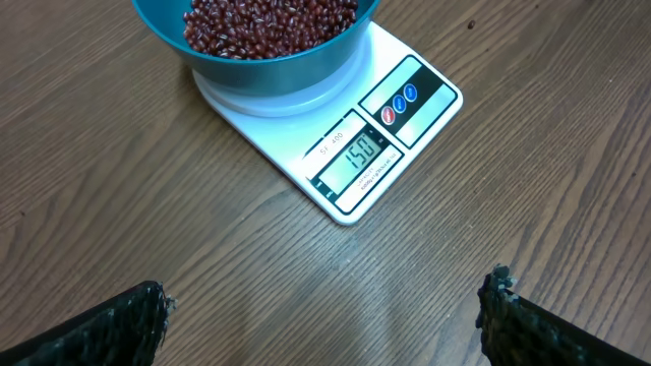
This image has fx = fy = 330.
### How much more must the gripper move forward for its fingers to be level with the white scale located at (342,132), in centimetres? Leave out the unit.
17.8

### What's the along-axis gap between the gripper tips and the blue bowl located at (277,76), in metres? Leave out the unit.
0.139

